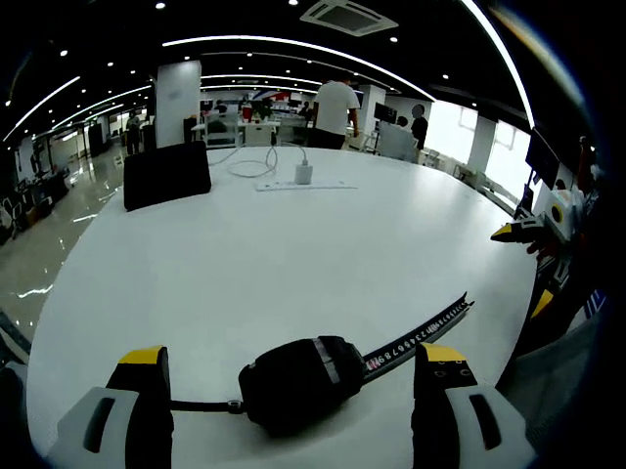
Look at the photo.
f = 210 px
The camera sees the table near (323, 234) at a depth of 0.35 m.
Given the spot at (277, 248) and the spot at (422, 244), the farther one from the lens is the spot at (422, 244).
Checking the spot at (238, 341) against the spot at (330, 94), the farther from the camera turns out to be the spot at (330, 94).
In camera coordinates, the spot at (175, 118) has a depth of 3.62 m.
